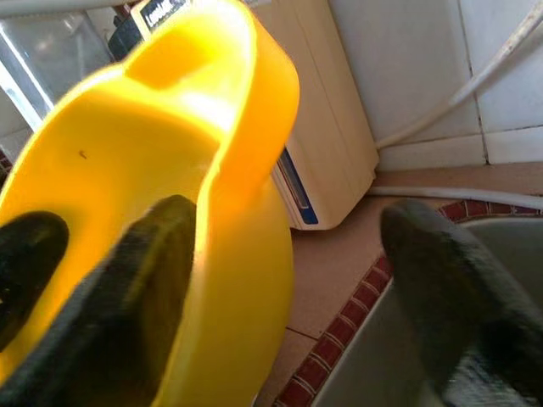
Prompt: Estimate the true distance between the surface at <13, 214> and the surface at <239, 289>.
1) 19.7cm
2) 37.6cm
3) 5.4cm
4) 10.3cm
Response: 4) 10.3cm

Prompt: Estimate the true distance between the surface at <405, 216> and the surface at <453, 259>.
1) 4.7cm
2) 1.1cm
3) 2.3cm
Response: 3) 2.3cm

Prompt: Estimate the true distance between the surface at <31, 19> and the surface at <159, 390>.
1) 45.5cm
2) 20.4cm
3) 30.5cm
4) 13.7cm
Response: 1) 45.5cm

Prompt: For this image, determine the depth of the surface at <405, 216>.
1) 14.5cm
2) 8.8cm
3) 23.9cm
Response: 2) 8.8cm

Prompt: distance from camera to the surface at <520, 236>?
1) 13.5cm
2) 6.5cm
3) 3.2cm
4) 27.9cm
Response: 4) 27.9cm

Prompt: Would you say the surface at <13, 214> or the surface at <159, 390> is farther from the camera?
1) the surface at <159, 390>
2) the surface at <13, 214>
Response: 2) the surface at <13, 214>

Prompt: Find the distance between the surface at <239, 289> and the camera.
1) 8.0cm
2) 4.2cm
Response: 1) 8.0cm

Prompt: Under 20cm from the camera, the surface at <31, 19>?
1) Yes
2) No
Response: 2) No

